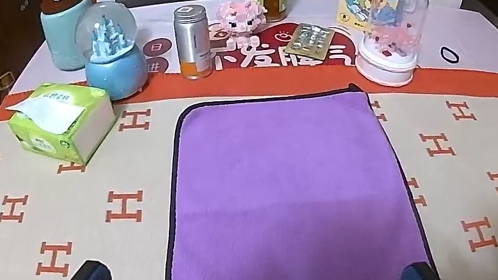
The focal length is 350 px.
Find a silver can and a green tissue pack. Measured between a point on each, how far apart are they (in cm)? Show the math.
Silver can: at (193, 42), depth ≈ 50.0 cm
Green tissue pack: at (61, 123), depth ≈ 40.5 cm
Difference across the image ≈ 20.6 cm
Depth difference = 50.0 - 40.5 = 9.5 cm
Total distance = √(difference across the image² + depth difference²) = √(20.6² + 9.5²) = 22.7 cm
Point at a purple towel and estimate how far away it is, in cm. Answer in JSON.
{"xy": [289, 202], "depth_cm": 40.1}
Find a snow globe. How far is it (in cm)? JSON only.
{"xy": [115, 54], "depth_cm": 47.7}
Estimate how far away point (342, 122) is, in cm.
47.7
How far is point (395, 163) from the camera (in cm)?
43.2
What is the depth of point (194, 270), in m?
0.350
